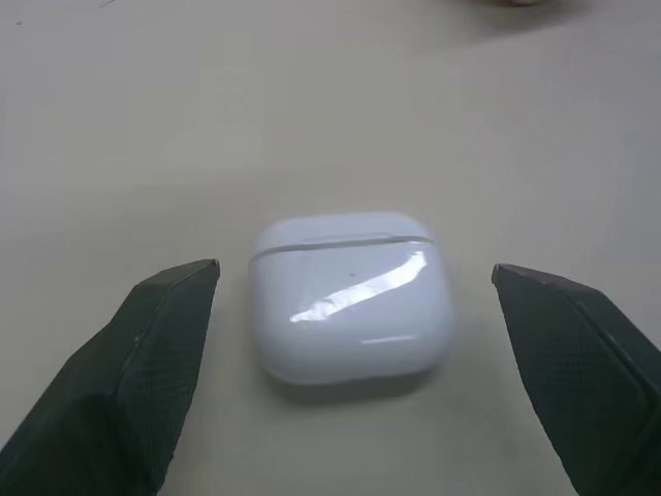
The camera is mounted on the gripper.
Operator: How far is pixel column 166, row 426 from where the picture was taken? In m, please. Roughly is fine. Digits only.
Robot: 0.07
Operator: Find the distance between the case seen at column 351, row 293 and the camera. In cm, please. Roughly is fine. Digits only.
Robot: 9
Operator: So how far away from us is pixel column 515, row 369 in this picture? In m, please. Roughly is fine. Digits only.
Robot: 0.09
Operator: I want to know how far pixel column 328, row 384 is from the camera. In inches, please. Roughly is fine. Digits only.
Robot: 4
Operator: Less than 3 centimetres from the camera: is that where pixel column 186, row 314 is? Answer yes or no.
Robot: no
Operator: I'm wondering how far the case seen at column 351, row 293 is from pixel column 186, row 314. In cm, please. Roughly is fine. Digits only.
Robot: 3
